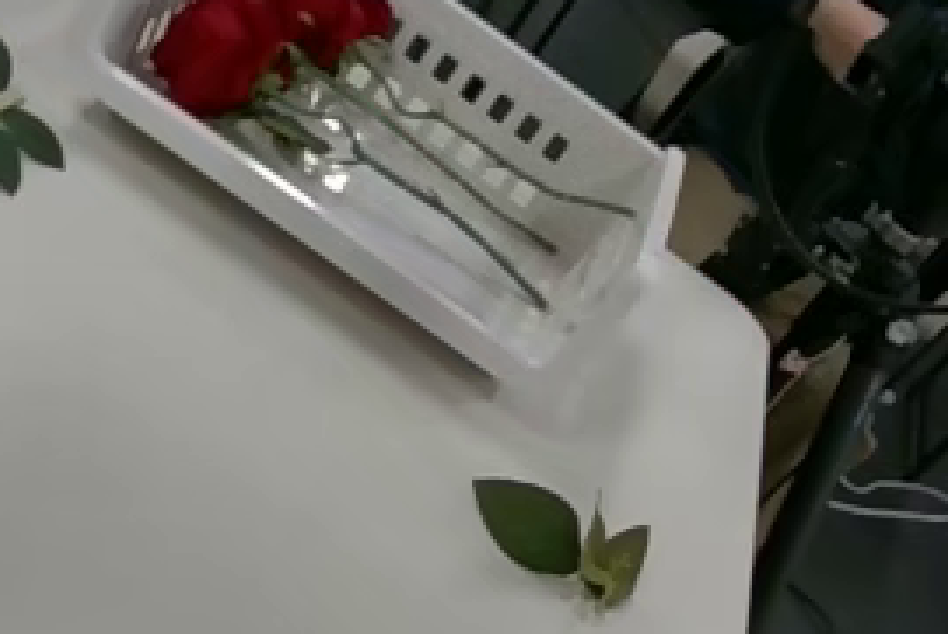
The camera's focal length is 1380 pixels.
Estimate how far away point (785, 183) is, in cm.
127.7
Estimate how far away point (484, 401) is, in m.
0.845
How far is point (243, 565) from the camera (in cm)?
62.0
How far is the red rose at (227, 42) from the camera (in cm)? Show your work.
Physical size ≈ 7.0 cm
Opposite edges: (187, 1), (263, 78)
Size in pixels = √((263 − 187)² + (78 − 1)²) = 108 px
Depth = focal length × physical size ÷ size in pixels = 1380 × 7.0 ÷ 108 = 89.4 cm
